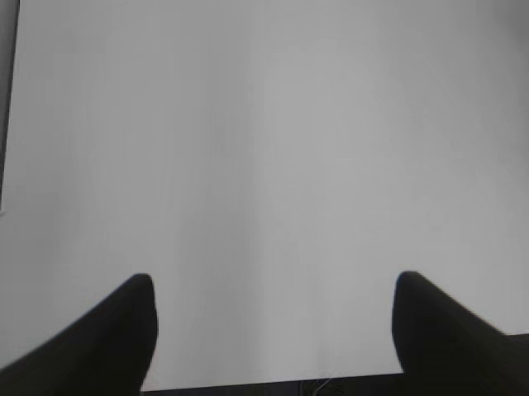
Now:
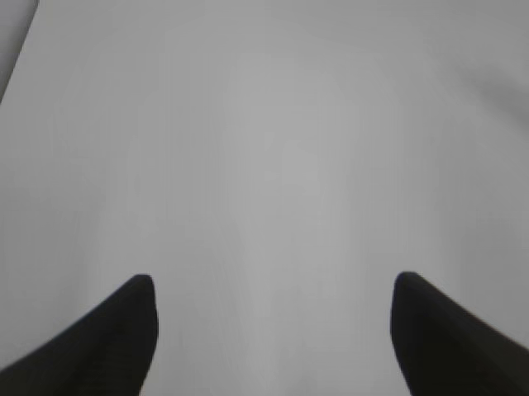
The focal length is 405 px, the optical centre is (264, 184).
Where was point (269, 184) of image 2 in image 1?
[299, 164]
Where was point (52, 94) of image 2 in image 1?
[68, 53]
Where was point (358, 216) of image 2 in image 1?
[384, 200]
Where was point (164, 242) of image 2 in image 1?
[201, 225]
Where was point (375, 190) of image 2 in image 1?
[404, 170]
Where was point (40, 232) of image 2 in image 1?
[87, 214]
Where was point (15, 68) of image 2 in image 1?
[23, 18]
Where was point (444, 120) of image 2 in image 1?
[486, 86]
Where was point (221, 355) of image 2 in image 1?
[258, 331]
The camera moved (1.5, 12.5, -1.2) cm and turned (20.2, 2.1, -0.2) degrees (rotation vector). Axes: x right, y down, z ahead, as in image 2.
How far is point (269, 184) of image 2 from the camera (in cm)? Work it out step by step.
Match in image 1: (299, 164)
Lens distortion: small
Without the rotation = (299, 164) rotated by (-20.2, -2.1, 0.2) degrees = (285, 311)
Shift in y = 311 - 184 = 127 px
Pixels from centre = 311 - 184 = 127 px
Depth = (focal length * move down - pixels from centre * move ahead) / shift = (405 * 12.5 - 127 * (-1.2)) / 127 = (5062.5 - (-152.4)) / 127 = 5214.9 / 127 = 41.1 cm
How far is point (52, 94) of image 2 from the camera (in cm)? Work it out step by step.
Match in image 1: (68, 53)
Lens distortion: small
Without the rotation = (68, 53) rotated by (-20.2, -2.1, 0.2) degrees = (60, 198)
Shift in y = 198 - 94 = 104 px
Pixels from centre = 198 - 184 = 14 px
Depth = (focal length * move down - pixels from centre * move ahead) / shift = (405 * 12.5 - 14 * (-1.2)) / 104 = (5062.5 - (-16.8)) / 104 = 5079.3 / 104 = 48.8 cm
